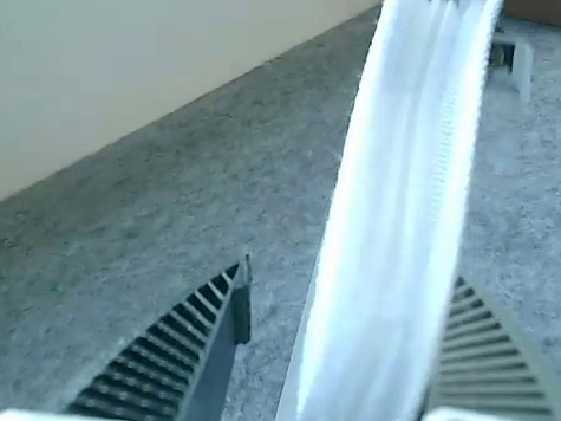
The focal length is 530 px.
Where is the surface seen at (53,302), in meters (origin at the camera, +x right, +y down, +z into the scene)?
(-0.144, 0.058, 0.341)

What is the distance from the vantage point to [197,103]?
493 mm

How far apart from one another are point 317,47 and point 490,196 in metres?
0.26

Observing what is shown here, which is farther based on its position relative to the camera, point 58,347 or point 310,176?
point 310,176

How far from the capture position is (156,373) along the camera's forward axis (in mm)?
95

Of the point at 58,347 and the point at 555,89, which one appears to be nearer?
the point at 58,347

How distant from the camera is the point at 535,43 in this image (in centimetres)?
46.3

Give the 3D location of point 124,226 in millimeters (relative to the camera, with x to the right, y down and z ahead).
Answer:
(-112, 11, 383)

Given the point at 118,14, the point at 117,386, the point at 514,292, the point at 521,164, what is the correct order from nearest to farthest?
the point at 117,386, the point at 514,292, the point at 521,164, the point at 118,14

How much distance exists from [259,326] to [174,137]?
0.22 metres

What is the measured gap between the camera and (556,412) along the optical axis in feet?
0.26

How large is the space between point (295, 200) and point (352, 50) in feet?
0.69

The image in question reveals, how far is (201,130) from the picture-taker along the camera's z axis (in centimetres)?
45.8

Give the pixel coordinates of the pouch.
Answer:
(410, 166)

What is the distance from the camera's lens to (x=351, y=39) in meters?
0.53

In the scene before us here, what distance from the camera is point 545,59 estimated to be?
1.448 feet

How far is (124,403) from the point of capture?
8.8 cm

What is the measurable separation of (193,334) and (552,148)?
33.2 centimetres
